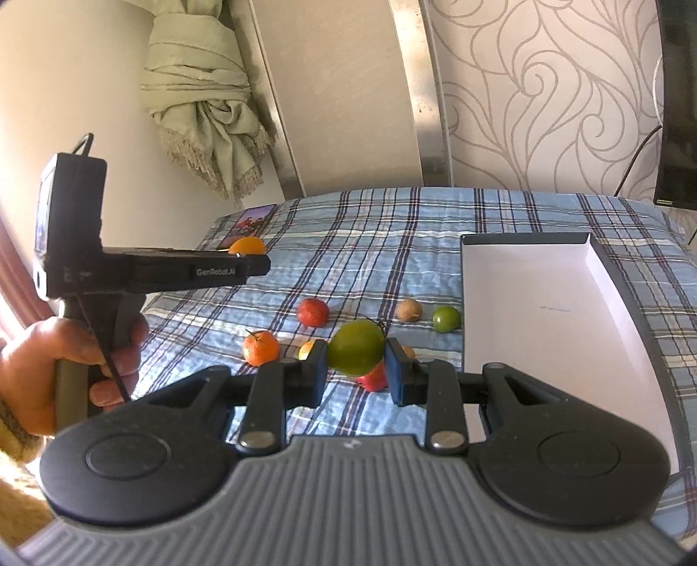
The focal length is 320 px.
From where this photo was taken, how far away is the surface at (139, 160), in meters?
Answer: 0.53 m.
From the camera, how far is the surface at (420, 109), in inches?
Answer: 21 in.
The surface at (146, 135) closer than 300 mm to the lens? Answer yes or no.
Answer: No.
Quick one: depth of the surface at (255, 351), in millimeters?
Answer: 308 mm.
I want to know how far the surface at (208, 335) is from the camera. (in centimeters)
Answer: 38 cm.
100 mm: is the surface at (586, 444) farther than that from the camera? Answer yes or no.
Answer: No.
